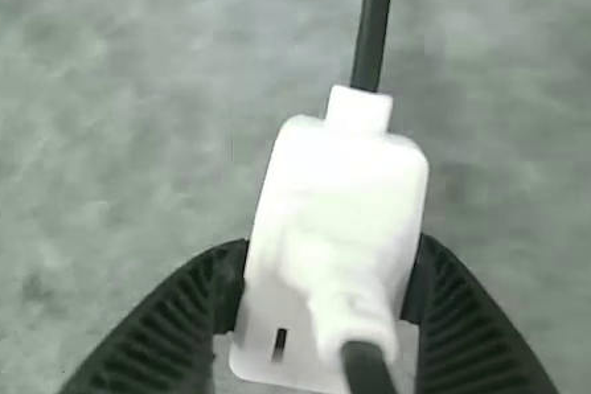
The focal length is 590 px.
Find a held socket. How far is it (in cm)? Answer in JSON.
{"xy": [340, 202], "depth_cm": 11.5}
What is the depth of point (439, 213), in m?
0.145
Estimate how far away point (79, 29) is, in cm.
13.4
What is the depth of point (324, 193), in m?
0.115
